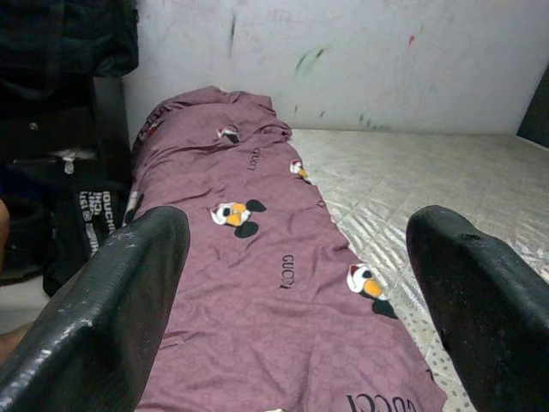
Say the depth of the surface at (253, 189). 0.914 metres
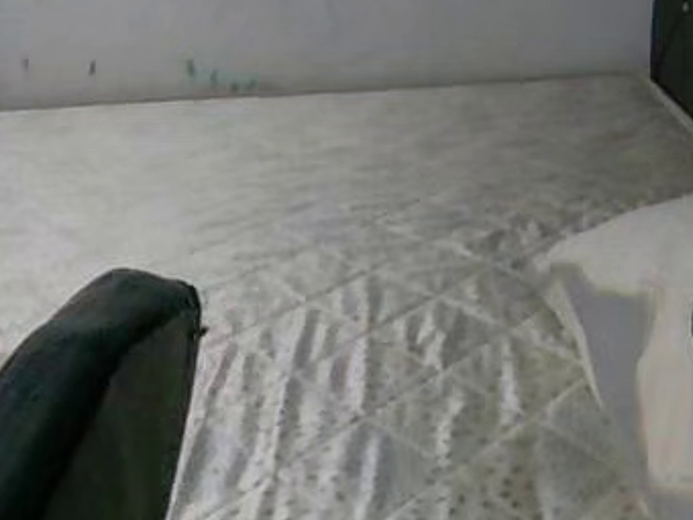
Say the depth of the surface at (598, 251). 0.732 metres
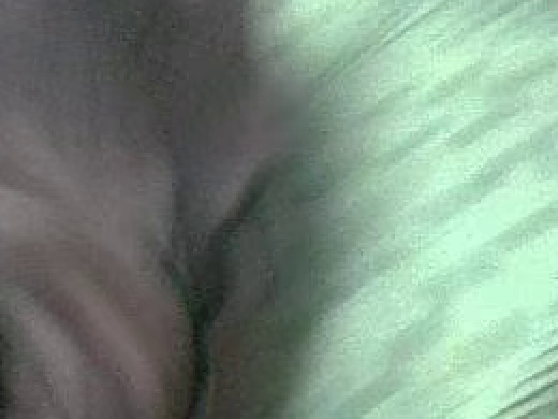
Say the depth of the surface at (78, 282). 0.092 metres
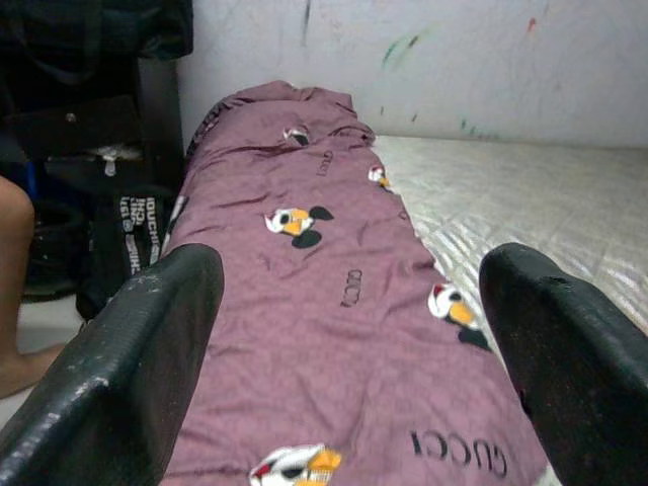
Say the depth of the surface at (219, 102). 1.274 metres
